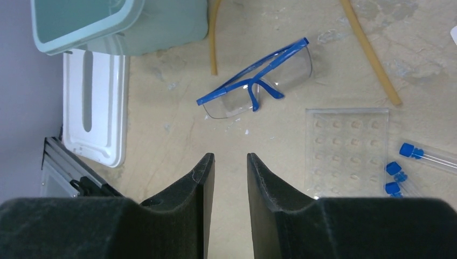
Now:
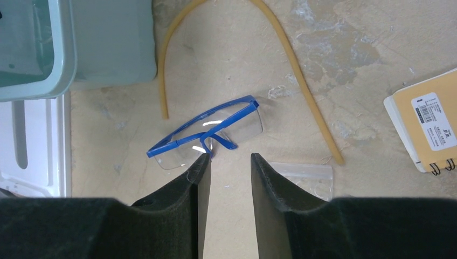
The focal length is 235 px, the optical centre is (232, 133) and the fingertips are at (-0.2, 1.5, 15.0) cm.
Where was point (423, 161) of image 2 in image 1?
out of view
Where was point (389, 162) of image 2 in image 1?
[456, 99]
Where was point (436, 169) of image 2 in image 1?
out of view
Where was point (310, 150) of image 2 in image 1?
[362, 93]
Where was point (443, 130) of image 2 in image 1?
out of view
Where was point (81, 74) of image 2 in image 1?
[147, 10]
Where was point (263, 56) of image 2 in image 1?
[313, 2]
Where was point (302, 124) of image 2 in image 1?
[353, 67]
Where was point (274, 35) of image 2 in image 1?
out of view
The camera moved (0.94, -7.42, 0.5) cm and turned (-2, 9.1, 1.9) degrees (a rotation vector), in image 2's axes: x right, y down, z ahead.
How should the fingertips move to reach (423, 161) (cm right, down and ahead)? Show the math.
Same point in image 1: out of view, so can't triangulate
Depth ~ 21.3 cm
Right of the camera ~ 17.5 cm
Down from the camera ~ 2.6 cm
From the fingertips = (right, down, depth) - fingertips = (17.5, 2.6, 21.3) - (-0.2, 1.5, 15.0) = (17.7, 1.1, 6.3) cm
Would the fingertips close on that exact spot? no
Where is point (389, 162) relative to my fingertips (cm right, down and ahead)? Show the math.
Same point in image 1: (456, 99)
Lens distortion: small
Corrected for the turn = (456, 99) rotated by (2, -9.1, -1.9) degrees = (393, 89)
Parallax in y = 89 - 162 = -73 px
Pixels from centre = 89 - 133 = -44 px
Depth = (focal length * move down - pixels from centre * move ahead) / parallax = (235 * (-7.42) - (-44) * 0.5) / (-73) = (-1743.7 - (-22)) / (-73) = -1721.7 / (-73) = 23.6 cm
Right of the camera ~ 16.0 cm
Down from the camera ~ 2.9 cm
From the fingertips = (right, down, depth) - fingertips = (16.0, 2.9, 23.6) - (-0.2, 1.5, 15.0) = (16.2, 1.4, 8.6) cm
Would the fingertips close on that exact spot? no
